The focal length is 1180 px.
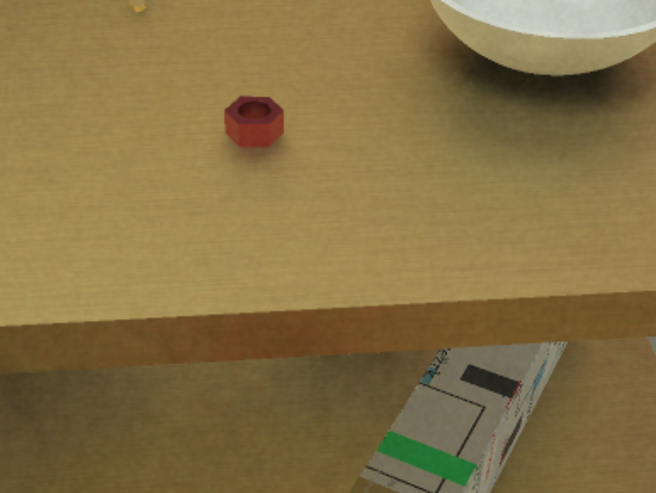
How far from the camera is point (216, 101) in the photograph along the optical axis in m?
0.39

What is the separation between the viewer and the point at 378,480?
0.45m

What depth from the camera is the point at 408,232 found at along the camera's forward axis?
335mm

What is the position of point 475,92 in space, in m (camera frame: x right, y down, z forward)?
(0.048, -0.051, 0.395)

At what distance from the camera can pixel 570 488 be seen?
51.5 centimetres

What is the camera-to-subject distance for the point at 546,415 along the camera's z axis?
54.9cm

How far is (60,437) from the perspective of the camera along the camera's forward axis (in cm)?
52.6

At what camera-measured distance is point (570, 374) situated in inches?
22.45

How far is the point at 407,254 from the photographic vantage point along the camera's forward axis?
1.073 feet

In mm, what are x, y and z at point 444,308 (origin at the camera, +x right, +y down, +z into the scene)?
(31, 16, 313)

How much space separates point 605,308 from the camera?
32.1cm
